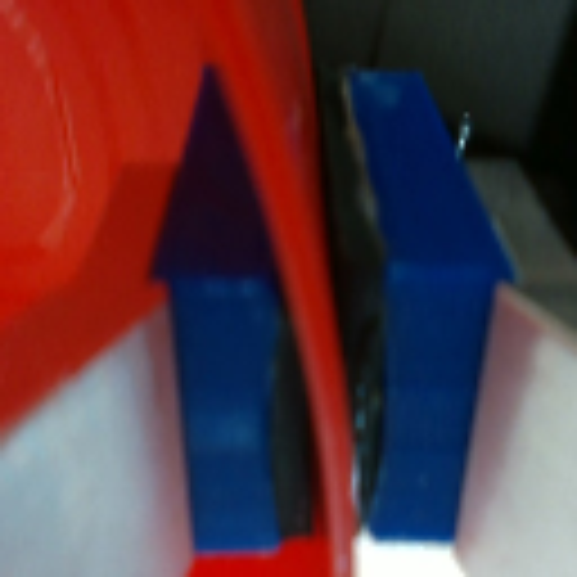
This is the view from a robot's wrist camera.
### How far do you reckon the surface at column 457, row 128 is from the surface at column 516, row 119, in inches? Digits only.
1.2

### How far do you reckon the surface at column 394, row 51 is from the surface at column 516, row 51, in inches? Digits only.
2.5

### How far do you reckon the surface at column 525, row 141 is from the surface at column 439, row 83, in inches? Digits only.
2.1

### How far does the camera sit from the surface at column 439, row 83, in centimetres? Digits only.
30.5

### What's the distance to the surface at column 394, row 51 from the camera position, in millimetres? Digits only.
304

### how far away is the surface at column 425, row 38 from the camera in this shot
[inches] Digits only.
11.8

